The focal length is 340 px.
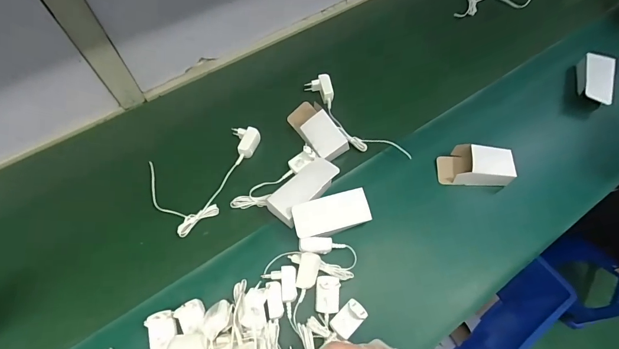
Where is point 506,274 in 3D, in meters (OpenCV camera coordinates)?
(0.406, 0.205, 0.696)

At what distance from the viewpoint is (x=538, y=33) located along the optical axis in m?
0.93

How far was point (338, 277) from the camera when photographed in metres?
0.60

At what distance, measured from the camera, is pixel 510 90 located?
2.886ft

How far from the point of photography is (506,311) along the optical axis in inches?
48.57

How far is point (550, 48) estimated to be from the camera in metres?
0.91

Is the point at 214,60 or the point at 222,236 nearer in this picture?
the point at 222,236

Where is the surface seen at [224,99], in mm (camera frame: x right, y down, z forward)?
(-213, -189, 847)

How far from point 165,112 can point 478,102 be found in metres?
0.74

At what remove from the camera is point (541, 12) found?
3.140 feet

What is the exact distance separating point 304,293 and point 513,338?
38.39 inches

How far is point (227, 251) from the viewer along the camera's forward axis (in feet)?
2.08

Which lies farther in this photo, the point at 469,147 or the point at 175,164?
the point at 175,164

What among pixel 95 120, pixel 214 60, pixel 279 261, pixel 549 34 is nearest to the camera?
pixel 279 261

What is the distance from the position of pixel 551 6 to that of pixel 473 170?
67.5cm

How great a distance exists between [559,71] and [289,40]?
0.73 m

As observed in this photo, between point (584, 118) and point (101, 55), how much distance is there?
1.09m

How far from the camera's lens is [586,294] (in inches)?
57.52

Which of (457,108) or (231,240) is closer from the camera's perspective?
(231,240)

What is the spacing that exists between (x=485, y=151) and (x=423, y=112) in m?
0.33

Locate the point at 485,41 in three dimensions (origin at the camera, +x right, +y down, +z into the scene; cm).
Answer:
(45.2, -34.3, 86.9)

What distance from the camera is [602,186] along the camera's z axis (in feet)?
2.49

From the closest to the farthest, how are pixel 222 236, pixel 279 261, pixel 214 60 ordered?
1. pixel 279 261
2. pixel 222 236
3. pixel 214 60
